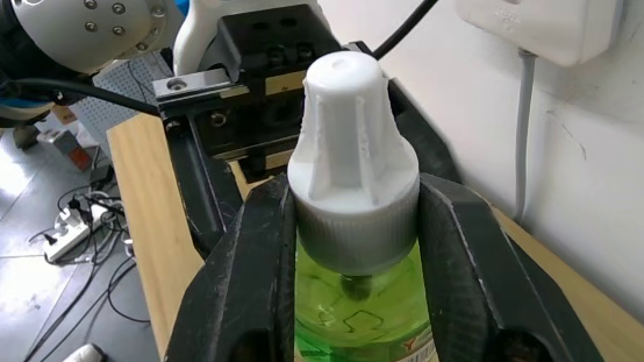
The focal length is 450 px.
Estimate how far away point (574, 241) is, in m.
0.33
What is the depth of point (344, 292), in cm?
9.9
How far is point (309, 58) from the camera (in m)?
0.15
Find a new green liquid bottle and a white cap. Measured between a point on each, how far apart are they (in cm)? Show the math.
New green liquid bottle: pixel (353, 310), depth ≈ 10.1 cm
White cap: pixel (351, 143), depth ≈ 8.0 cm
Gap across the image ≈ 3.7 cm
Depth gap = 10.1 - 8.0 = 2.1 cm
Distance = √(gap across the image² + depth gap²) = √(3.7² + 2.1²) = 4.3 cm
